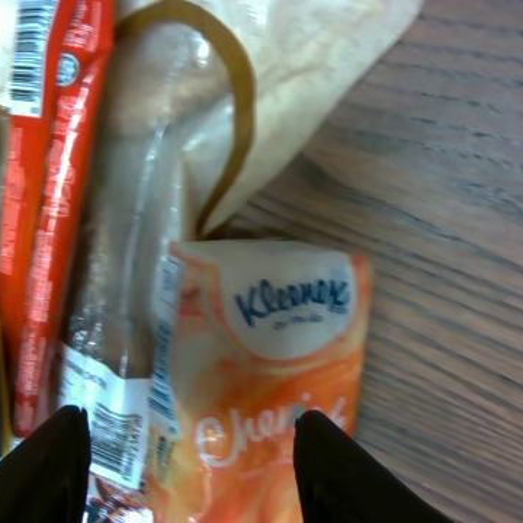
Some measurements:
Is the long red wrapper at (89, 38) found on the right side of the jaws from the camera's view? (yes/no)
No
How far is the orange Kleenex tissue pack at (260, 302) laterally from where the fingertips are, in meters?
0.015 meters right
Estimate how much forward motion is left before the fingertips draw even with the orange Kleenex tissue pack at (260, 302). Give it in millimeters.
21 millimeters
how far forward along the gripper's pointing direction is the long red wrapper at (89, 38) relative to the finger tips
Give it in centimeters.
5.2 centimeters
